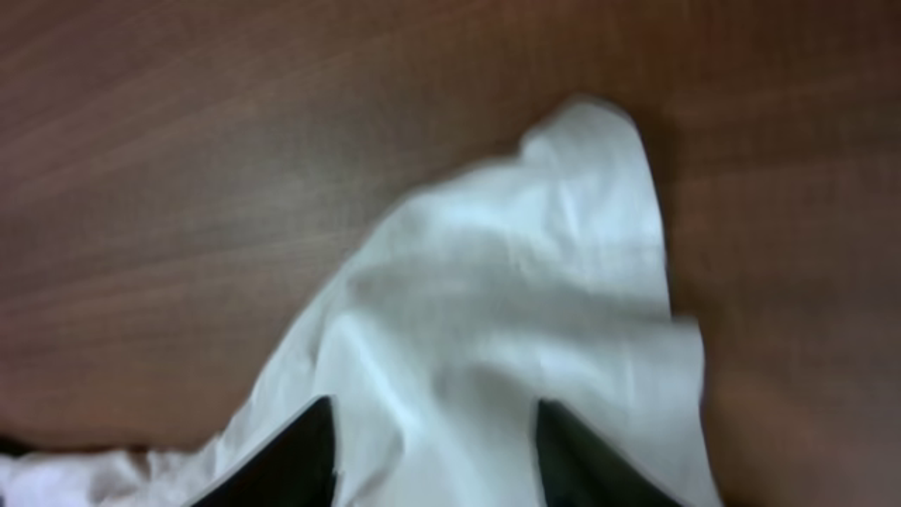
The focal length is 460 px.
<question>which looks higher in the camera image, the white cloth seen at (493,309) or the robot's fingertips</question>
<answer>The white cloth seen at (493,309).</answer>
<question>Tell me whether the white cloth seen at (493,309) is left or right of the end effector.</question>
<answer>Right.</answer>
